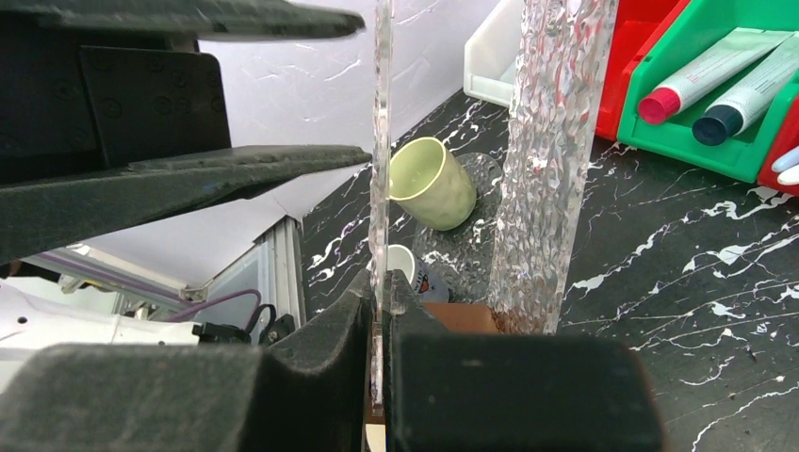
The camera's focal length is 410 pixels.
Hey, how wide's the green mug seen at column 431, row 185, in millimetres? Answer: about 81 millimetres
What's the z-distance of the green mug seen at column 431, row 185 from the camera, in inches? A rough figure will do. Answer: about 17 inches
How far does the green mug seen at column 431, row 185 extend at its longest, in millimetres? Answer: about 118 millimetres
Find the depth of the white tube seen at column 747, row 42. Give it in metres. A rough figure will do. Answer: about 0.38 metres
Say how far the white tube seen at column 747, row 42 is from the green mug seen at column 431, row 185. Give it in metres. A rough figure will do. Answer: about 0.33 metres
